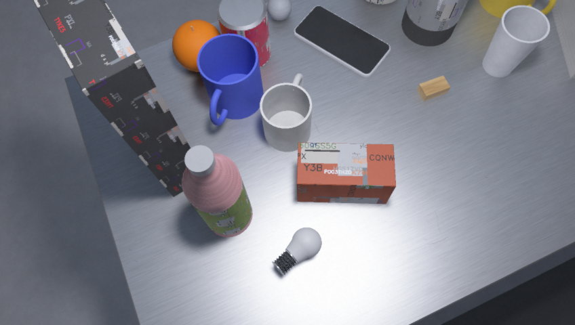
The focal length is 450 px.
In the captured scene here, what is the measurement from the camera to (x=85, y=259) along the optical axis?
1.510 m

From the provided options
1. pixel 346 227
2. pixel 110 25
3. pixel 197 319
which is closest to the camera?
pixel 110 25

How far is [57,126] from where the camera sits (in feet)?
5.602

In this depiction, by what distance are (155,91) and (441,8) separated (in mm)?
456

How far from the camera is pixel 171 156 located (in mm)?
570

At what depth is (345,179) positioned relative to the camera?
58.8 cm

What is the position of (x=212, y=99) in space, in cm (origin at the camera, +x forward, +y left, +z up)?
(63.0, 10.5, 8.8)

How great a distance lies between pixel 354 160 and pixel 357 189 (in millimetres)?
39

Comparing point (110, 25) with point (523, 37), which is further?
point (523, 37)

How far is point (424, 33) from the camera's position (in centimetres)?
73.3

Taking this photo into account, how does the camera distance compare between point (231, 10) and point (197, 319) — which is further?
point (231, 10)

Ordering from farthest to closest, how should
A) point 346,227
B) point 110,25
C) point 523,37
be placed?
point 523,37
point 346,227
point 110,25

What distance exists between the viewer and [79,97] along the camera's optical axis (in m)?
0.742

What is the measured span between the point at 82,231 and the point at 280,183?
113.7cm

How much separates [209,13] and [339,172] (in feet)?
4.926

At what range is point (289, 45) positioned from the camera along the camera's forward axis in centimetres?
76.8

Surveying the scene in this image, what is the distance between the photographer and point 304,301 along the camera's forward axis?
1.993ft

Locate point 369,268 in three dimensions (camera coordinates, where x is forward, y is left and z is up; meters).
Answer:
(0.622, -0.114, -0.147)

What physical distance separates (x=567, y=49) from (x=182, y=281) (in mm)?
706

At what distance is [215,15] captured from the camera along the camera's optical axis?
6.190ft

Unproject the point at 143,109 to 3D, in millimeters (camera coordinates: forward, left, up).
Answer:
(460, 148, 55)

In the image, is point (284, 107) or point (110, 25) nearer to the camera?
point (110, 25)

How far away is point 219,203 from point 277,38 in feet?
1.237
